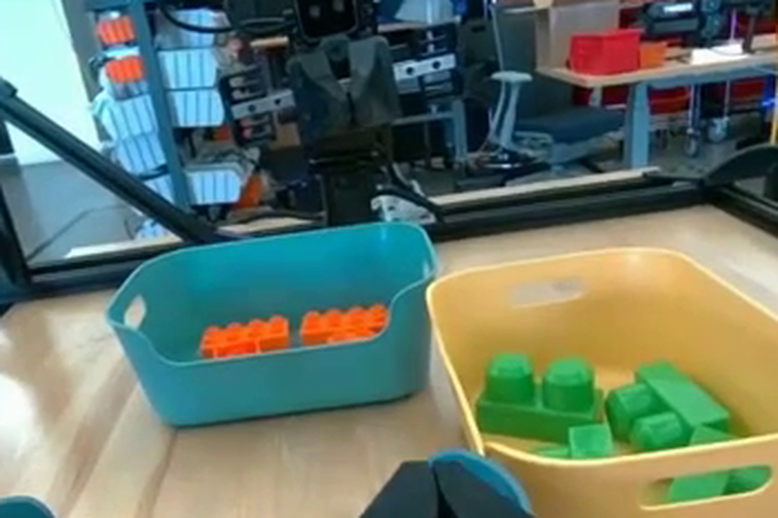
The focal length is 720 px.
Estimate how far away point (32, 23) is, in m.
4.59
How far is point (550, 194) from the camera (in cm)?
74.6
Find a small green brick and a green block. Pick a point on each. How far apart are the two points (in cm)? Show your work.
Small green brick: pixel (590, 439), depth: about 32.1 cm
Green block: pixel (659, 430), depth: about 33.2 cm
Gap in the image plane: about 3.6 cm
Depth gap = 33.2 - 32.1 = 1.1 cm
Distance = sqrt(gap in the image plane^2 + depth gap^2) = sqrt(3.6^2 + 1.1^2) = 3.8 cm
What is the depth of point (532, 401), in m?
0.38
